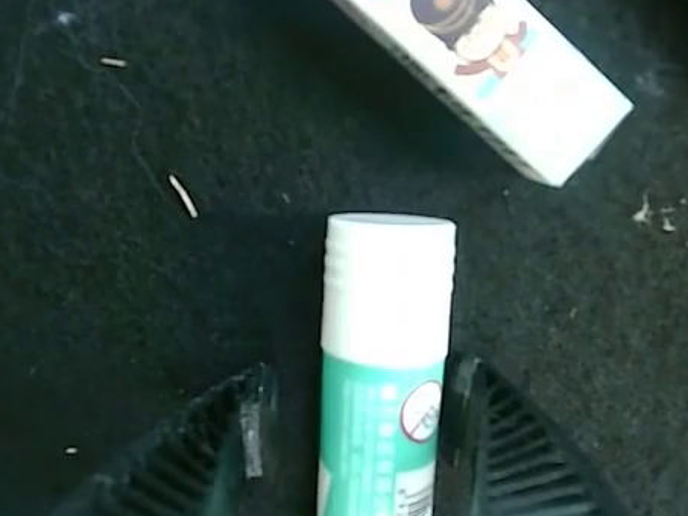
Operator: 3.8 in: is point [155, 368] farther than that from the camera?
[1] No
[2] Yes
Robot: 2
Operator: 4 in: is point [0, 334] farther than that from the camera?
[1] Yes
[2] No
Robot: 1
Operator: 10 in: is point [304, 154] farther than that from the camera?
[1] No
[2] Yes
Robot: 1
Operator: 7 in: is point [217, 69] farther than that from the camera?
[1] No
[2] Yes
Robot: 1
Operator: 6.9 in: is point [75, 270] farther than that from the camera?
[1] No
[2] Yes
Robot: 1
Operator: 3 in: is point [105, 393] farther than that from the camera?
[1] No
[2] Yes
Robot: 2
